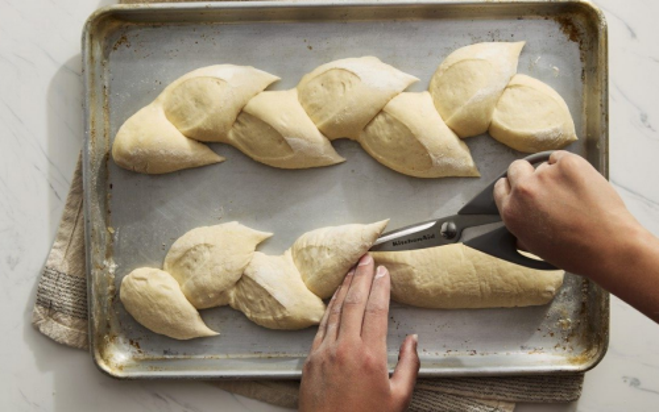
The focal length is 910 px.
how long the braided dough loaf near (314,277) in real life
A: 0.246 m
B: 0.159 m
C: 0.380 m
C
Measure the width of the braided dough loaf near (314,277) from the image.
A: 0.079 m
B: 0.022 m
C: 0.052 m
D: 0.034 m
A
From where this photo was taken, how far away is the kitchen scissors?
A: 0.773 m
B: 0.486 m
A
